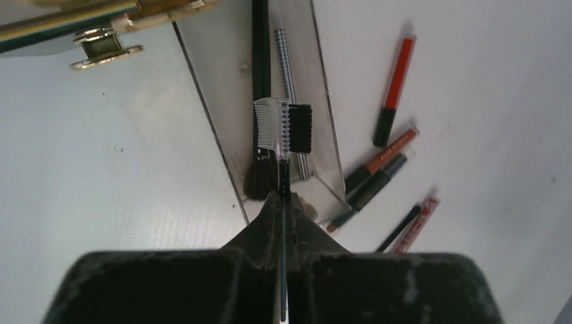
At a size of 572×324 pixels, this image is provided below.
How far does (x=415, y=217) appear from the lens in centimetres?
34.3

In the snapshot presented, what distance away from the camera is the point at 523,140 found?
0.363 m

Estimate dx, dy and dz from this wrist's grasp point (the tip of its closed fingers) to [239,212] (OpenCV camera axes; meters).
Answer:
(-0.043, 0.028, 0.120)

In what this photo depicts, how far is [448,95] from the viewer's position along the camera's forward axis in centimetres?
30.0

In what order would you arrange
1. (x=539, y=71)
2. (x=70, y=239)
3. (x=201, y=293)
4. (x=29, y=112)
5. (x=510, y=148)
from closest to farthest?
(x=201, y=293) < (x=29, y=112) < (x=70, y=239) < (x=539, y=71) < (x=510, y=148)

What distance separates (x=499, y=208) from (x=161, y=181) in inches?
16.85

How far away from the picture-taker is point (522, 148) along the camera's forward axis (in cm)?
36.6

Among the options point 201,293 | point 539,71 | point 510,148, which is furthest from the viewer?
point 510,148

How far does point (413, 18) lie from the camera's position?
257 millimetres

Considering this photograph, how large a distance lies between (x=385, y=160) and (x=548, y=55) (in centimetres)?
23.2

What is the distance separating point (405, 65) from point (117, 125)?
0.802 ft

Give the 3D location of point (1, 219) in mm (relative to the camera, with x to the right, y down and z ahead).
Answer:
(-209, 41, 210)

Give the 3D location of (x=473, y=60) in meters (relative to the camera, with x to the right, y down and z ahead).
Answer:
(0.191, -0.105, 0.294)

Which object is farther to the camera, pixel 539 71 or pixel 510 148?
pixel 510 148

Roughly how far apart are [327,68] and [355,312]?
241mm

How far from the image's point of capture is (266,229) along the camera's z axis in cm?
9.3

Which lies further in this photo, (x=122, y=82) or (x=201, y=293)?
(x=122, y=82)

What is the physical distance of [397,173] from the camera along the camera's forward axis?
31.5 cm

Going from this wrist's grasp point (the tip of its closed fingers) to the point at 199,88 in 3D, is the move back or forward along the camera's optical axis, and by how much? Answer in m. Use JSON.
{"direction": "forward", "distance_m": 0.073}

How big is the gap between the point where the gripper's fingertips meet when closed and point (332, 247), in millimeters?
70

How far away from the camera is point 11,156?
199mm

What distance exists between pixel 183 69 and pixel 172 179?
8.9 centimetres

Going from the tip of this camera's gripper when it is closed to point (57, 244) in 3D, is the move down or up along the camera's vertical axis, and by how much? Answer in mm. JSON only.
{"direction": "down", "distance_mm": 47}

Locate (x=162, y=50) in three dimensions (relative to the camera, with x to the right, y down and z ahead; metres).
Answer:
(-0.089, -0.080, 0.205)

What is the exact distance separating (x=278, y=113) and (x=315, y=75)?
0.138 meters

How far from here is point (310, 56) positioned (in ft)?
0.788

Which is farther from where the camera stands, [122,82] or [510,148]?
[510,148]
